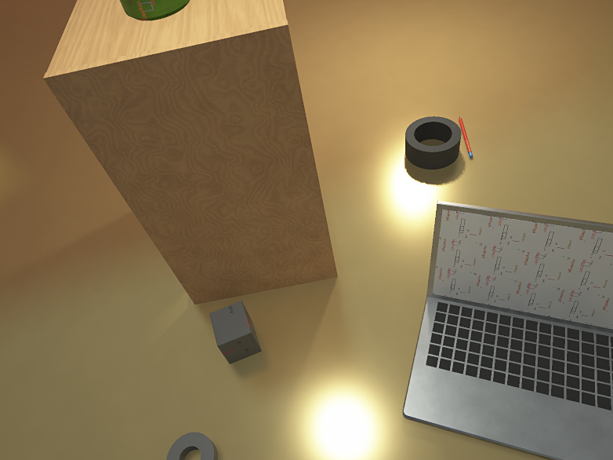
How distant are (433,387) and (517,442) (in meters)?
0.125

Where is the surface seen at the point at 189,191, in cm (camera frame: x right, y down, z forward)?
(-16.1, -5.2, 65.0)

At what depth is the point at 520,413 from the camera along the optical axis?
0.651 meters

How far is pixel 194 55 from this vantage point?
1.645 ft

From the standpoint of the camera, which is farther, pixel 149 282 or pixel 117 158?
pixel 149 282

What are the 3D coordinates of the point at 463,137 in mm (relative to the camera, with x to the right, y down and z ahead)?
(339, -199, 1023)

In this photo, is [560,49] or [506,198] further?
[560,49]

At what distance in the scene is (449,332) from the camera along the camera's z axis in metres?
0.739

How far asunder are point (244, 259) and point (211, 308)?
0.137 meters

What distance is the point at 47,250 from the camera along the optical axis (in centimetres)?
101.1

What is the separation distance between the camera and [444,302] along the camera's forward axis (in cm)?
77.3

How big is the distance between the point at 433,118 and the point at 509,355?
520 millimetres

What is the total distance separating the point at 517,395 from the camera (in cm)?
66.6

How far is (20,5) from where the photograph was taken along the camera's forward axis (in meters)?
1.908

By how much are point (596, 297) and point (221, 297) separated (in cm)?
59.3

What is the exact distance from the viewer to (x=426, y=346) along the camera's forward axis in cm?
73.1
